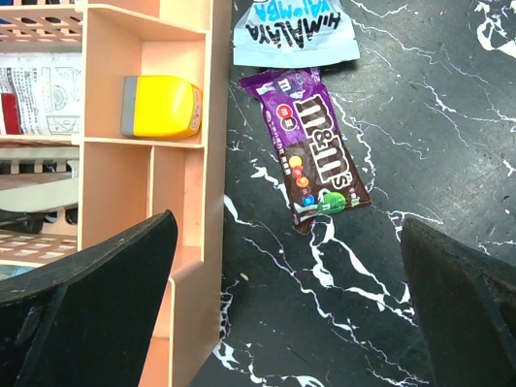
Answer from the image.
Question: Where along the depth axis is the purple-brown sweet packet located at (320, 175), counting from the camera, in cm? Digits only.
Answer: 27.5

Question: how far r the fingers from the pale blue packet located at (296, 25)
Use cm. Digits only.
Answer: 17.7

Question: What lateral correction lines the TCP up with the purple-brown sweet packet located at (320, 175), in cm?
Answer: right: 2.3

